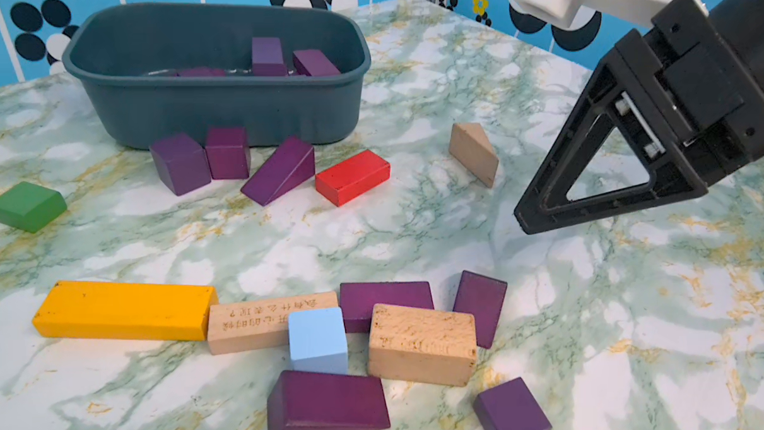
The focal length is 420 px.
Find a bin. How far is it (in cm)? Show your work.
Position in the image: (221, 102)
Endpoints: (76, 78), (367, 70)
Size in the image = √((367 − 76)² + (78 − 70)²) = 291 px
Physical size ≈ 22.2 cm
Depth = focal length × physical size / size in the image = 420 × 22.2 / 291 = 32.0 cm
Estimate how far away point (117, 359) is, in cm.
24.2
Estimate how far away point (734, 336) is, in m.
0.299
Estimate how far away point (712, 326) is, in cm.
30.4
